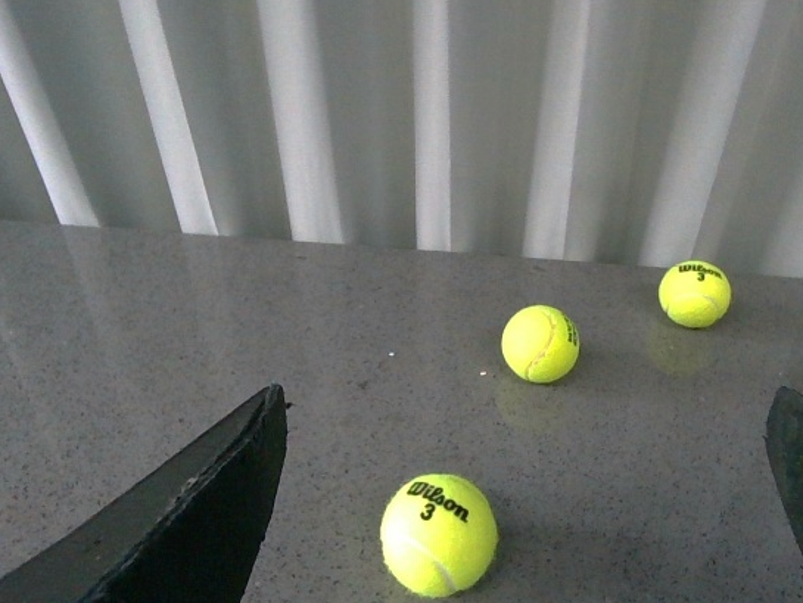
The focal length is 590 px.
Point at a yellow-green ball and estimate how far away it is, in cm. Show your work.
Position in the image: (696, 286)
Opposite edges: (659, 294), (730, 294)
Size in pixels = 730 - 659 = 71 px
True size ≈ 6.8 cm
Depth = focal length · true size / size in pixels = 590 · 6.8 / 71 = 56.5 cm
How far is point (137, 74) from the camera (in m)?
0.638
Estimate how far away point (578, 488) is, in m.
0.423
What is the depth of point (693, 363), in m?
0.560
